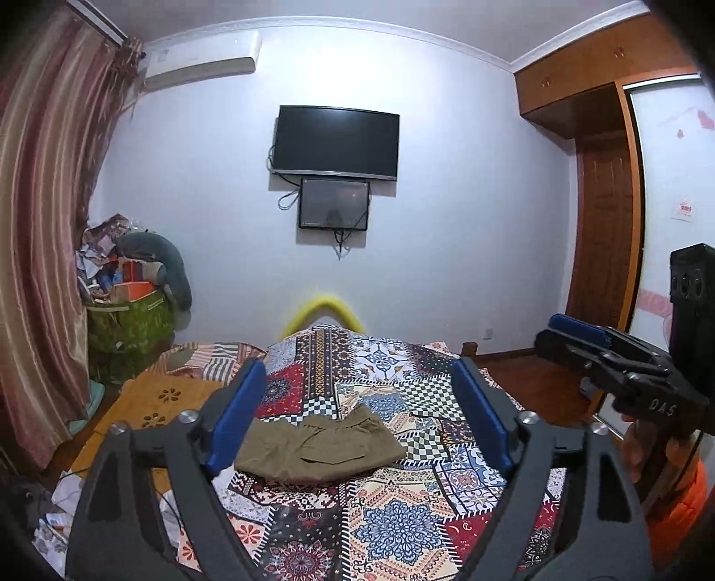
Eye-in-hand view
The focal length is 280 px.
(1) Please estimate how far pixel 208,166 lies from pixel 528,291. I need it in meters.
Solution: about 2.51 meters
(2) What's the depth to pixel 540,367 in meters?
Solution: about 1.89 meters
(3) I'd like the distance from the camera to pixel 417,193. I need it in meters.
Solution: about 1.62 meters
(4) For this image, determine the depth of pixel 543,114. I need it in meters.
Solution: about 1.43 meters
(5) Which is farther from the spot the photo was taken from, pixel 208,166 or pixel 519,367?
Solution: pixel 519,367
